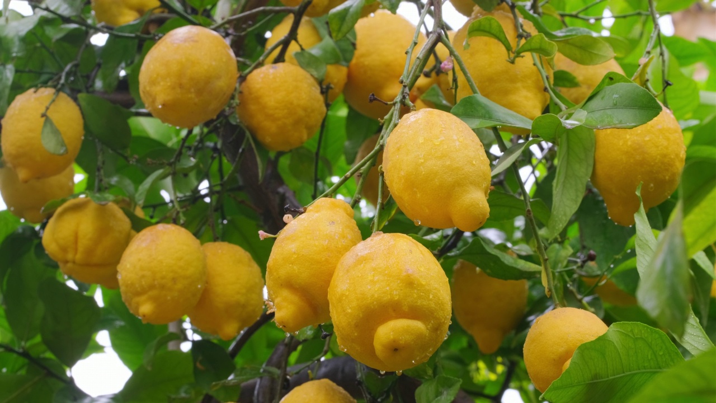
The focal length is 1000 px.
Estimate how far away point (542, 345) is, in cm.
72.9
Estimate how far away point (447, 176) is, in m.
0.653
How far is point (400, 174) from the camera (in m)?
0.667
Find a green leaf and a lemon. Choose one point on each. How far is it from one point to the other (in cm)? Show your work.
Green leaf: pixel (667, 280), depth ≈ 46.1 cm
Lemon: pixel (389, 303), depth ≈ 62.4 cm
Offset in the image plane ≈ 12.6 cm
Depth offset = 62.4 - 46.1 = 16.3 cm
Straight-line distance = √(offset in the image plane² + depth offset²) = √(12.6² + 16.3²) = 20.6 cm
